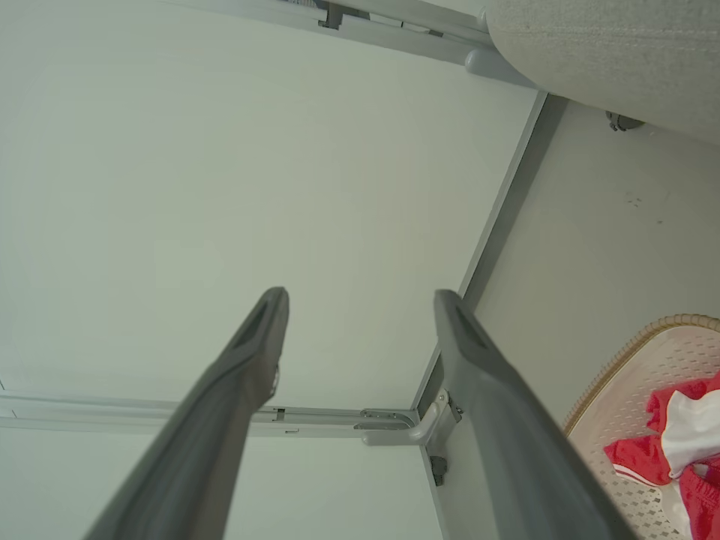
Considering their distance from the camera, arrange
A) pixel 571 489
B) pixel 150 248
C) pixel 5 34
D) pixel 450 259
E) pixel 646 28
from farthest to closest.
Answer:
pixel 450 259 > pixel 150 248 > pixel 5 34 > pixel 646 28 > pixel 571 489

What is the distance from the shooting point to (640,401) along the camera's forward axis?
43.2 centimetres

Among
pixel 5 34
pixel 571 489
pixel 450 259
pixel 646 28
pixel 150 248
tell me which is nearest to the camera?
pixel 571 489

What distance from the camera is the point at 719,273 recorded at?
44.3cm

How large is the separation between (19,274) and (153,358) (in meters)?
0.349

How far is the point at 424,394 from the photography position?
1156mm

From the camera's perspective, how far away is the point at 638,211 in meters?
0.557

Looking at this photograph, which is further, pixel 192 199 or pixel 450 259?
pixel 450 259

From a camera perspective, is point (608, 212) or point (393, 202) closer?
point (608, 212)

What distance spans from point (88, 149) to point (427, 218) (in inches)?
26.84

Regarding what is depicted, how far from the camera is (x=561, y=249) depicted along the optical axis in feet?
2.321

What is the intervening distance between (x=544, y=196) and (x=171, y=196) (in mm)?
758

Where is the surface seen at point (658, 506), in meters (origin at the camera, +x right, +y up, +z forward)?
(0.360, -0.286, 0.440)

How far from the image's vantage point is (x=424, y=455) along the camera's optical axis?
1.014m

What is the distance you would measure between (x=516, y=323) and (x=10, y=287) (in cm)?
113.2

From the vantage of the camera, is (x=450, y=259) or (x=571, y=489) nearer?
(x=571, y=489)

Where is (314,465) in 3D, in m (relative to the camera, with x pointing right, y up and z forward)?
(-0.114, -0.494, 0.923)

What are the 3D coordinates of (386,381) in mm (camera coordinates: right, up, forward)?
(77, -324, 1073)

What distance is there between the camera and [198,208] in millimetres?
741

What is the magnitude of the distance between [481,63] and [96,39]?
653 mm

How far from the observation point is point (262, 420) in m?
1.026

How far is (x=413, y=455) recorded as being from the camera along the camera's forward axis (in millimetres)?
1009

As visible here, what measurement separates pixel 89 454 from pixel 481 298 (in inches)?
41.73
